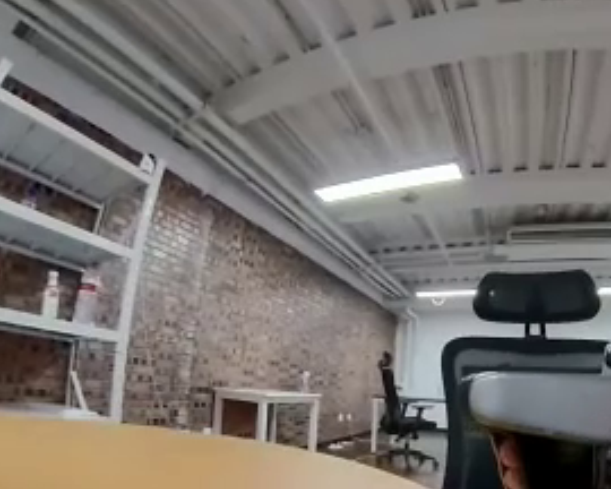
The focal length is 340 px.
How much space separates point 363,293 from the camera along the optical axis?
4.731 m

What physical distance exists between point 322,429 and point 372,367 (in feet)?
4.955

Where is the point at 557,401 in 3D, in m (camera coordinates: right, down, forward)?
(0.109, 0.063, 0.111)

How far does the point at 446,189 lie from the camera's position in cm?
322.8

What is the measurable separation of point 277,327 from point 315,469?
297.5 centimetres

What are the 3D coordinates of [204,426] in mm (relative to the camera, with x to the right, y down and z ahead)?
(-829, 1332, 2383)

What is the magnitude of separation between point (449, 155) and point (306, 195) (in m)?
1.345

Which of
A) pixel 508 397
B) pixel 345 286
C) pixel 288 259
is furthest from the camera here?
pixel 345 286

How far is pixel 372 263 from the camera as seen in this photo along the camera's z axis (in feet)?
14.229

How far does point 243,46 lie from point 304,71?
46.2 centimetres

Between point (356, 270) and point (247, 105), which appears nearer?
point (247, 105)

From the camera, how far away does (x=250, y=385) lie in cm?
286.1

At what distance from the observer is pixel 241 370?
2.825m

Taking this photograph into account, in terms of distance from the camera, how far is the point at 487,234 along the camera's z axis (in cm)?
418.0

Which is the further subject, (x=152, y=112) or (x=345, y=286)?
(x=345, y=286)

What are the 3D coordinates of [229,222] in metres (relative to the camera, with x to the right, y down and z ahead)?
(-0.647, -0.193, 3.078)

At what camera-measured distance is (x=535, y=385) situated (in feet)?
0.394

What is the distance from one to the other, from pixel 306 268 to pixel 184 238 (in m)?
1.556

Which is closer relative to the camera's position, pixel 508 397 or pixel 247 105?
pixel 508 397

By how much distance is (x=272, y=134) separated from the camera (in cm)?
310.3

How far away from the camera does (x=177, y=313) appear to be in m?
2.482

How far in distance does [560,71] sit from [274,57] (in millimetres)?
1872

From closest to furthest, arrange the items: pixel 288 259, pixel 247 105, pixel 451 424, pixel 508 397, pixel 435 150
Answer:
pixel 508 397
pixel 451 424
pixel 247 105
pixel 435 150
pixel 288 259
